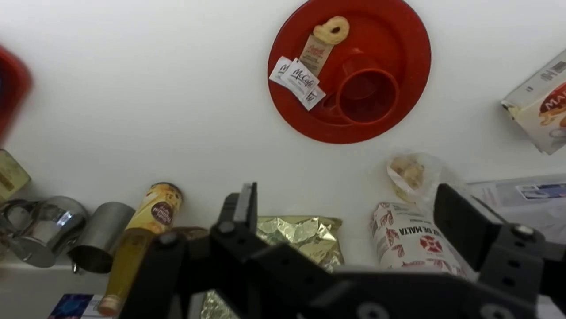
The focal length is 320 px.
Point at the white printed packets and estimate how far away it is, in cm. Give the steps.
Position in the image: (300, 79)
Edge pixels: (290, 91), (308, 69)
Span in pixels = sqrt((308 - 290)**2 + (91 - 69)**2) = 28 px
Physical span ~ 4.8 cm
Depth = focal length * physical span / span in pixels = 320 * 4.8 / 28 = 54.9 cm
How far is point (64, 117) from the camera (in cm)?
63.9
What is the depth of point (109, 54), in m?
0.56
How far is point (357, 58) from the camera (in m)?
0.52
